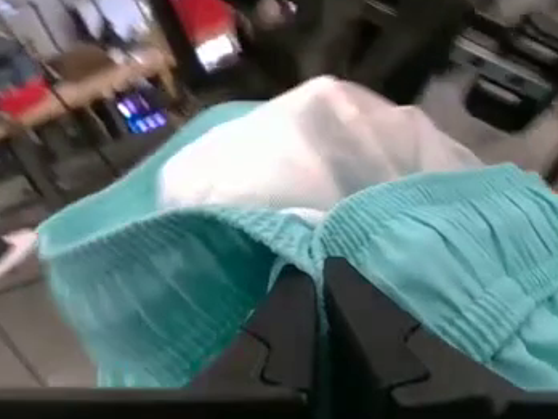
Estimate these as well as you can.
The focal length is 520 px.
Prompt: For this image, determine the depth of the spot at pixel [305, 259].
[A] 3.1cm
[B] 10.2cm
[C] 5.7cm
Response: [B]

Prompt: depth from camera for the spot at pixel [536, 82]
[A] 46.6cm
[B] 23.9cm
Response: [B]

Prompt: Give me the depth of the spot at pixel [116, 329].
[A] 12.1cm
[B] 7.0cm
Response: [A]

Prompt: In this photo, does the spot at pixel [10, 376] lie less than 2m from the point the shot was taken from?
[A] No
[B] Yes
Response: [A]

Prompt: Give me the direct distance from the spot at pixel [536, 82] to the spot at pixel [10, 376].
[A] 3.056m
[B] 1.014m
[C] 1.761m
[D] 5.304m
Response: [A]

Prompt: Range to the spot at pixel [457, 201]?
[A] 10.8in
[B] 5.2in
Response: [B]

